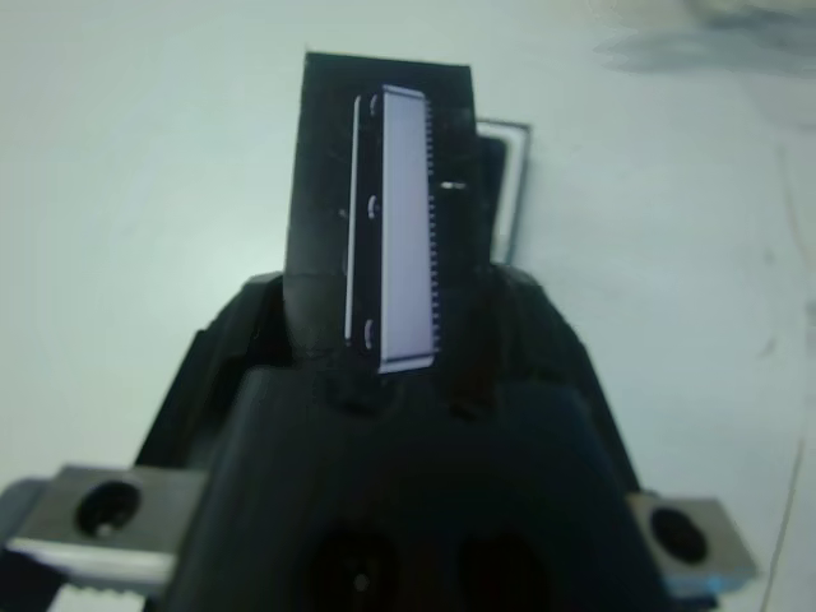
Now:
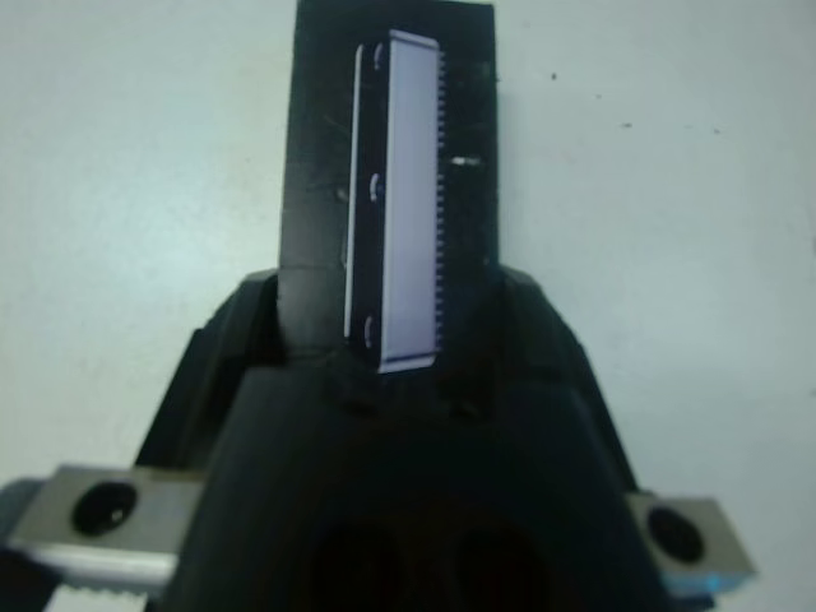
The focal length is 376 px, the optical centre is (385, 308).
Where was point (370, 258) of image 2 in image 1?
moved
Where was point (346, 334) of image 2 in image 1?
moved
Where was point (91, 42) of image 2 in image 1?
hidden
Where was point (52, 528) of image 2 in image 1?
on the gripper
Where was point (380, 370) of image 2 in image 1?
moved
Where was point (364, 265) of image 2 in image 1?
moved
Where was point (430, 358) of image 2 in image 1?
moved
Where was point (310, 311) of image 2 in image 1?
moved
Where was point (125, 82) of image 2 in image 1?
hidden
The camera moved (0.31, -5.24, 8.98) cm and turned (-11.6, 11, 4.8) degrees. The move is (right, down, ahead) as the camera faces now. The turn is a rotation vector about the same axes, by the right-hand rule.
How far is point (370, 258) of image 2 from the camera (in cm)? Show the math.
Same point in image 1: it moved, so can't triangulate
Depth by eye ≈ 9.4 cm
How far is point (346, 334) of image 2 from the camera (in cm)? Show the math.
Same point in image 1: it moved, so can't triangulate
Depth by eye ≈ 9.2 cm
